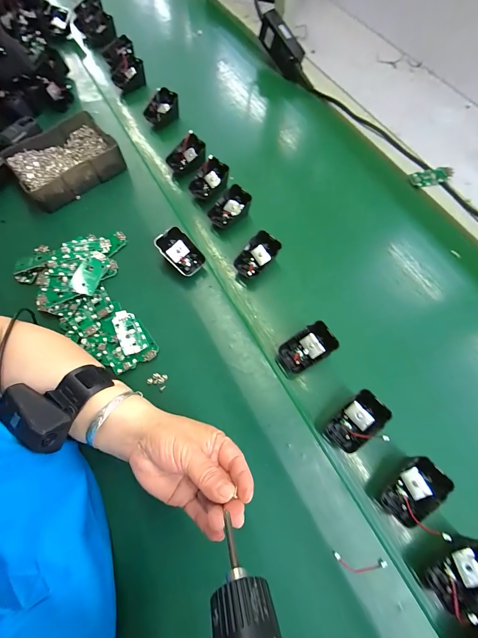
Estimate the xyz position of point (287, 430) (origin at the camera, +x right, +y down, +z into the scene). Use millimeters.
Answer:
(59, 135, 338)

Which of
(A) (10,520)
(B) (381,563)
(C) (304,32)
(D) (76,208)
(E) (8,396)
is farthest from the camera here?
(C) (304,32)

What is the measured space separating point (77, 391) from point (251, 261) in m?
0.278

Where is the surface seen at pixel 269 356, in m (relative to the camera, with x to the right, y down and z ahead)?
(0.040, 0.050, 0.376)

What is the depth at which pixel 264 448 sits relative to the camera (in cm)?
33.3

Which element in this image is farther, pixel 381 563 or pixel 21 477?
pixel 381 563

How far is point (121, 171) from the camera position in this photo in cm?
48.1

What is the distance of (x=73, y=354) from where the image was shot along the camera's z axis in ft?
0.970

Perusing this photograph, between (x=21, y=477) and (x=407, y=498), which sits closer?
(x=21, y=477)

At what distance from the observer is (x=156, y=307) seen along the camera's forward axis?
0.400m

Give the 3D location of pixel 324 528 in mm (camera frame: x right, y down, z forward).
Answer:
(91, 222, 296)

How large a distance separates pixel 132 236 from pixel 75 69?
0.498m

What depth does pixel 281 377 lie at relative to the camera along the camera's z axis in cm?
36.9

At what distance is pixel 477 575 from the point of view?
273 millimetres

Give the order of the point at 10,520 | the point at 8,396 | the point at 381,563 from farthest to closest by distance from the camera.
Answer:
the point at 381,563
the point at 8,396
the point at 10,520

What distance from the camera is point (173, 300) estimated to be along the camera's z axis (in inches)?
15.99

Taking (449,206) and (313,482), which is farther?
(449,206)

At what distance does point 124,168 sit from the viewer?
1.573ft

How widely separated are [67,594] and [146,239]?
1.327 ft

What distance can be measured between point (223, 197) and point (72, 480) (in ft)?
1.353

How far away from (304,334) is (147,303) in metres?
0.224

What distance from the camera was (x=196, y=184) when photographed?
0.462 metres

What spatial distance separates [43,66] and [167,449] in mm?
704
